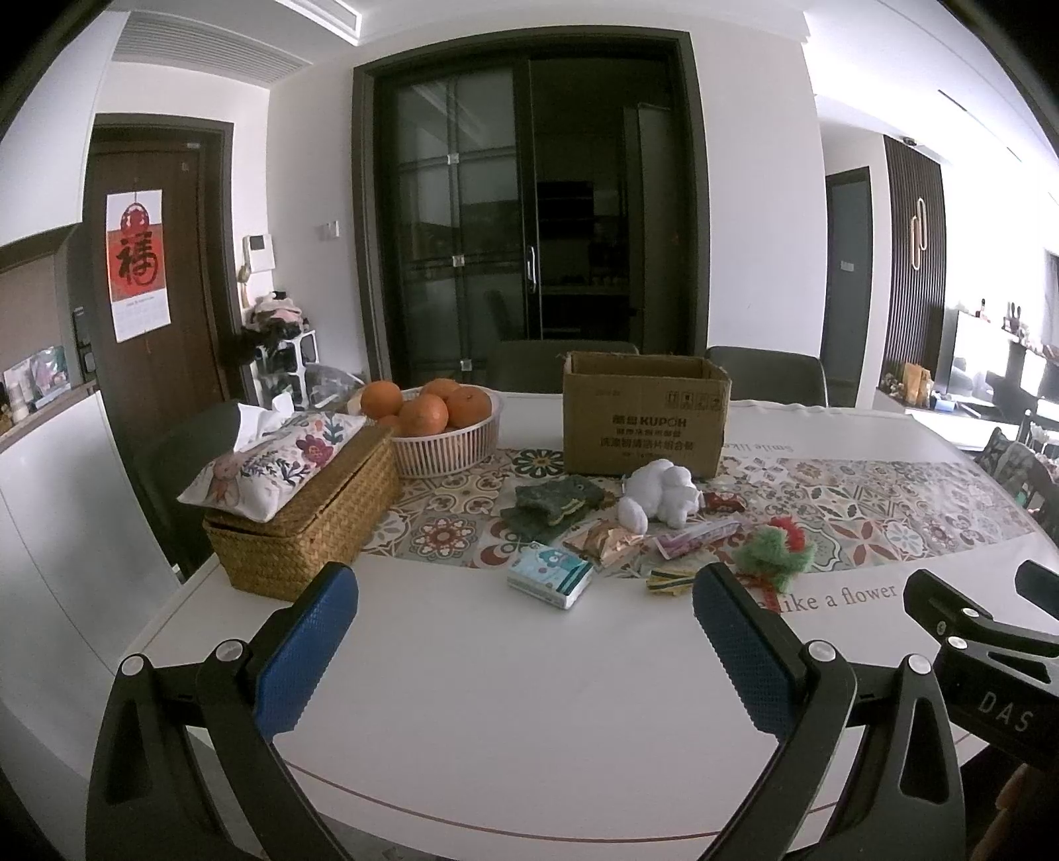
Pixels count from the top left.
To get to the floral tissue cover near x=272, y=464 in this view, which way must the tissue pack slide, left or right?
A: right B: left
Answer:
B
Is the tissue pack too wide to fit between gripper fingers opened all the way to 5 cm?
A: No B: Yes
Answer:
B
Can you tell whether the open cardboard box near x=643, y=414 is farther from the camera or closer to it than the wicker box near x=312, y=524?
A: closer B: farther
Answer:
B
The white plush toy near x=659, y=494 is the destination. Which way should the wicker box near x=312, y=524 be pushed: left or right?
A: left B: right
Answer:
B
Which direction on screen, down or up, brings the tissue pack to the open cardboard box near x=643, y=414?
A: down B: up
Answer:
B
